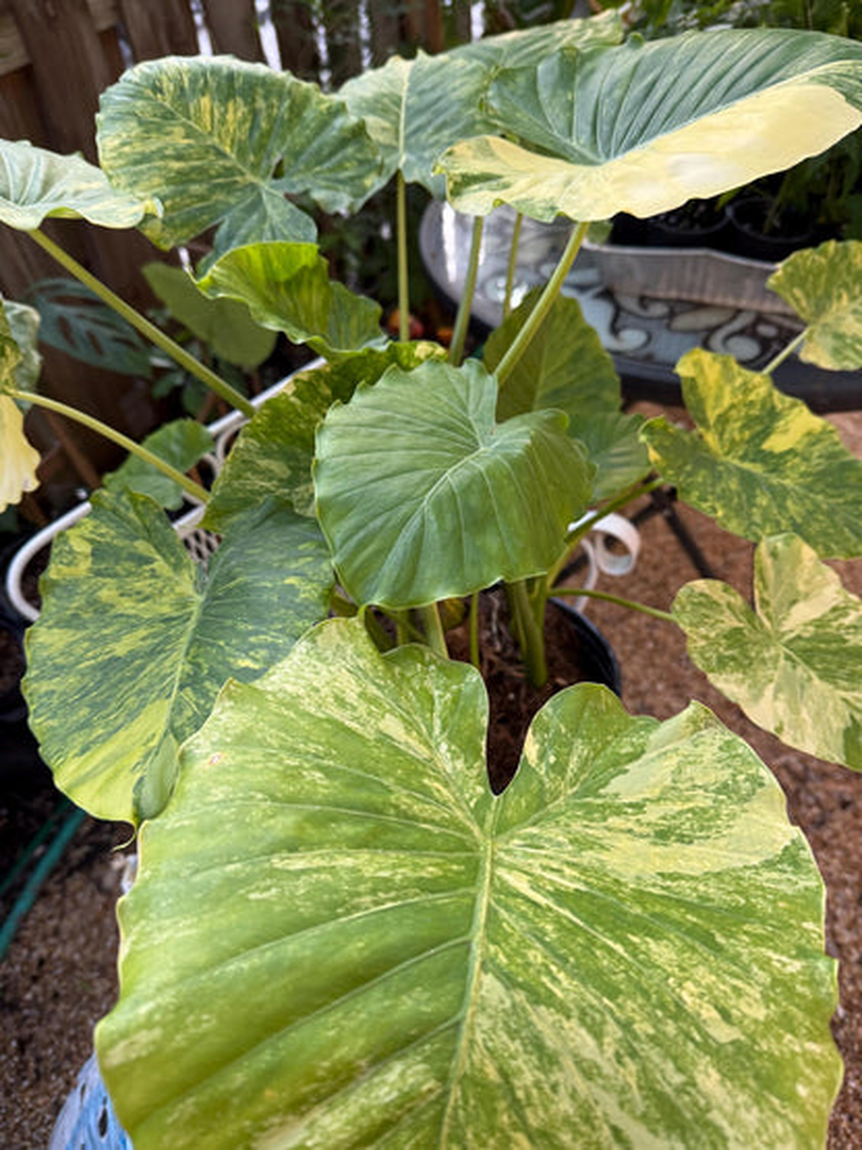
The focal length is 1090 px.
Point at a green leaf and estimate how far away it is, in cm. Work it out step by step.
Pixel: (158, 641)
Edges: (46, 761), (274, 512)
Size in pixels = sqrt((274 - 46)^2 + (761 - 512)^2) = 338 px
Actual size: about 22.0 cm
Depth = focal length * actual size / size in pixels = 1090 * 22.0 / 338 = 70.9 cm
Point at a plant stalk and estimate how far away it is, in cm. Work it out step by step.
Pixel: (146, 326)
Edges: (27, 233), (251, 415)
Size in pixels = sqrt((251 - 27)^2 + (415 - 233)^2) = 289 px
Actual size: about 21.6 cm
Depth = focal length * actual size / size in pixels = 1090 * 21.6 / 289 = 81.5 cm
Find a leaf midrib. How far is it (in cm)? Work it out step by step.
Pixel: (471, 972)
Edges: (442, 1146), (496, 802)
Size in pixels = sqrt((496 - 442)^2 + (1146 - 802)^2) = 348 px
Actual size: about 16.6 cm
Depth = focal length * actual size / size in pixels = 1090 * 16.6 / 348 = 52.0 cm
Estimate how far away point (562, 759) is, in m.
0.615
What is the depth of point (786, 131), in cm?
58.4
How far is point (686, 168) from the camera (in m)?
0.590
